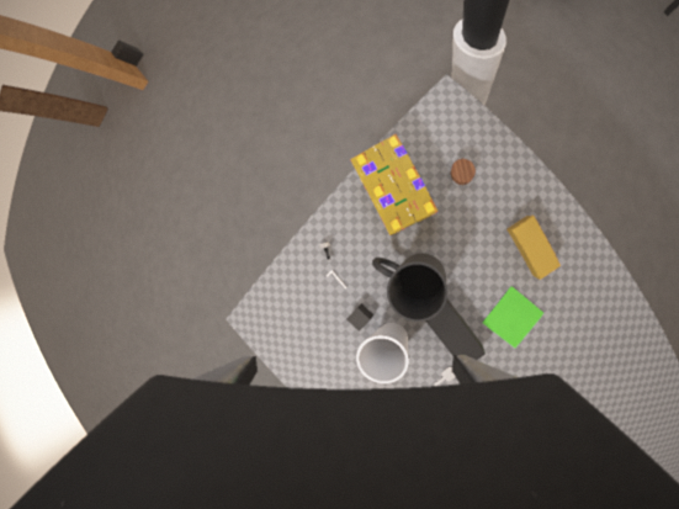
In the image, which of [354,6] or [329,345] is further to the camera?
[354,6]

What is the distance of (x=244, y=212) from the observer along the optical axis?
5.452 ft

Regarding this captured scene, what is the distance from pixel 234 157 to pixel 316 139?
48.3cm

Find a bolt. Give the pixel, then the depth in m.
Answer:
[325,249], 0.534 m

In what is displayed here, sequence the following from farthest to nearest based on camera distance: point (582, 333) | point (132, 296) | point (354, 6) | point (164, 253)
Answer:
point (132, 296) > point (164, 253) > point (354, 6) > point (582, 333)

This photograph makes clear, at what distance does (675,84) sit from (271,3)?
2.365 m

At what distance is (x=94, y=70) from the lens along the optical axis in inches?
55.45

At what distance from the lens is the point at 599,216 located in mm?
1128

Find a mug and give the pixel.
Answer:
(415, 286)

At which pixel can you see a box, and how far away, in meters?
(393,185), 0.434 meters

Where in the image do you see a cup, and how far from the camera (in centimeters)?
(385,354), 51.2 centimeters

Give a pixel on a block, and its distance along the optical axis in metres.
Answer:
(456, 333), 0.456 metres

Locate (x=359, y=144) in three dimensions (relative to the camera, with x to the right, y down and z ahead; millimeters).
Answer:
(88, -511, 1442)

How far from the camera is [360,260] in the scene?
53.0 centimetres

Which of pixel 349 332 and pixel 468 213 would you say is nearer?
pixel 468 213

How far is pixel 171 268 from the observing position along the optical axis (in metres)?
1.874

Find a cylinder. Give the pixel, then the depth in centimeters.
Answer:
(462, 171), 43.5 centimeters

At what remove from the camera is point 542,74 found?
113.5 centimetres

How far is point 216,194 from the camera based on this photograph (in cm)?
171.0

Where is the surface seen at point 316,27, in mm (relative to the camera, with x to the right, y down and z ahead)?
(-141, -1220, 1440)

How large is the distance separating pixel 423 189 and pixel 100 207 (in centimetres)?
266.9

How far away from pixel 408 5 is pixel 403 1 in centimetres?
3.8

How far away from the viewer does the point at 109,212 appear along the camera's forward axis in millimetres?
2063
